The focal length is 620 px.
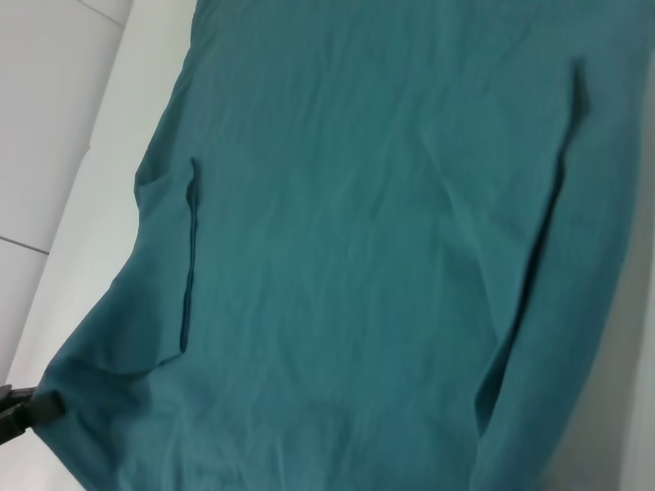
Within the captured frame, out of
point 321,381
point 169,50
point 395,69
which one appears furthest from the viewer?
point 169,50

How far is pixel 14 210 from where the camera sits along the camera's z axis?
0.874 m

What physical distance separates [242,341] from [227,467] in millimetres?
76

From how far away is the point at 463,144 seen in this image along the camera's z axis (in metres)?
0.296

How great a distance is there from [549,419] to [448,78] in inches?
7.12

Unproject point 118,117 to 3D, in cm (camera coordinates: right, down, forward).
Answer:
(-29.0, -17.7, 84.4)

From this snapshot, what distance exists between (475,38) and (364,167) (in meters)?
0.089

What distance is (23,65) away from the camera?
898 millimetres

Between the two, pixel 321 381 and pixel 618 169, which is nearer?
pixel 618 169

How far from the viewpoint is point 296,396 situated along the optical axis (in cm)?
32.7

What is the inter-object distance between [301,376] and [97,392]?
0.739ft

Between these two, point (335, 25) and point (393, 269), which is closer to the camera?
point (393, 269)

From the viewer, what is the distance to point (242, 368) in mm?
375

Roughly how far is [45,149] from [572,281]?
86.2cm

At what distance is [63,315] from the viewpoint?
0.728 m

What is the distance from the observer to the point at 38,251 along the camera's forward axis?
0.889 metres

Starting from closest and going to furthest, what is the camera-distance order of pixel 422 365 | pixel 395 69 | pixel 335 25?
pixel 422 365 < pixel 395 69 < pixel 335 25

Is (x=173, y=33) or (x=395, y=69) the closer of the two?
(x=395, y=69)

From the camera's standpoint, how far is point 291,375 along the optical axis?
1.105 feet

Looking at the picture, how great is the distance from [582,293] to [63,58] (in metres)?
0.918

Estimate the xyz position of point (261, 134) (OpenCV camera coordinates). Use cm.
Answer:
(-5.4, -8.6, 47.2)

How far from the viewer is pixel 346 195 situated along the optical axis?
0.357 meters

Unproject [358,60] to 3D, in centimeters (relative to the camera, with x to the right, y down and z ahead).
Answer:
(1.6, -12.0, 39.9)
